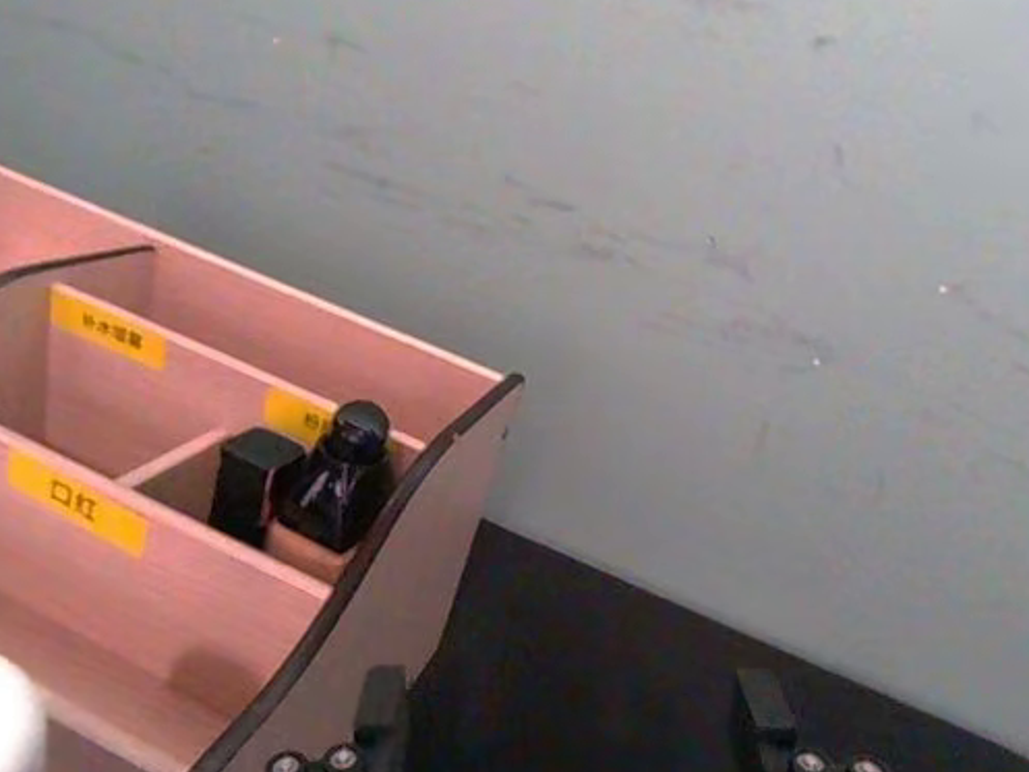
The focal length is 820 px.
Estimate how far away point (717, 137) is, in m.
0.37
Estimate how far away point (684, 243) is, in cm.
39.3
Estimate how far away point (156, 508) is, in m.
0.23
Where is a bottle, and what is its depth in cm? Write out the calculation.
Pixel: (338, 495)
Edges: (308, 539), (386, 417)
Size in the image = √((386 − 308)² + (539 − 417)²) = 145 px
Real size ≈ 4.2 cm
Distance from the camera = focal length × real size / size in the image = 820 × 4.2 / 145 = 23.8 cm
